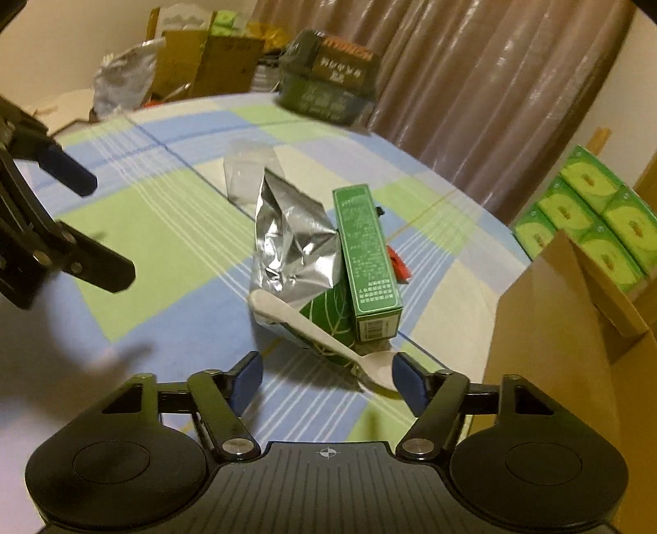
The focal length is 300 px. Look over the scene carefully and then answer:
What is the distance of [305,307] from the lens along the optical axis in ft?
0.590

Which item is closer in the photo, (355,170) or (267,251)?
(267,251)

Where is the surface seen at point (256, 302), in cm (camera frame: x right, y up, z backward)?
(-3.6, -0.9, -15.4)

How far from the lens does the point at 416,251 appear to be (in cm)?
35.0

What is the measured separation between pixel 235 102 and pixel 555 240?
55.4 cm

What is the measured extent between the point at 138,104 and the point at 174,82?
6.62 inches

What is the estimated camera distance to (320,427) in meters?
0.175

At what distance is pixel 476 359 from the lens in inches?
10.40

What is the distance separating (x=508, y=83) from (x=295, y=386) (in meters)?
1.457

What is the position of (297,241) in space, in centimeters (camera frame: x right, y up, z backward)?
(-2.2, 3.1, -22.4)

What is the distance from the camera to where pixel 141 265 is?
0.658ft

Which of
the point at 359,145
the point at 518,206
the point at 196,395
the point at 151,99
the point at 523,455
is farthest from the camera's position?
the point at 518,206

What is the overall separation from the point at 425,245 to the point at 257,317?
0.269 metres

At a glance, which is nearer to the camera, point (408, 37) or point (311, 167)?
point (311, 167)

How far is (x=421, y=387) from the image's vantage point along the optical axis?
0.099 metres

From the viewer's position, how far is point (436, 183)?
21.51 inches

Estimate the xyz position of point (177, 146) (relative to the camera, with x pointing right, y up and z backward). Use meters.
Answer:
(-0.188, 0.173, -0.325)

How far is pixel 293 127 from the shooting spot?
48.0 cm

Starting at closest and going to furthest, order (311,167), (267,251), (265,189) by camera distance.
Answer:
(267,251), (265,189), (311,167)

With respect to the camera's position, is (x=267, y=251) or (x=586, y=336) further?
(x=267, y=251)

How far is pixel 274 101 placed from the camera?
547mm

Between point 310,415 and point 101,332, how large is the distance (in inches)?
5.64

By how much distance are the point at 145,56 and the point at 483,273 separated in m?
1.200
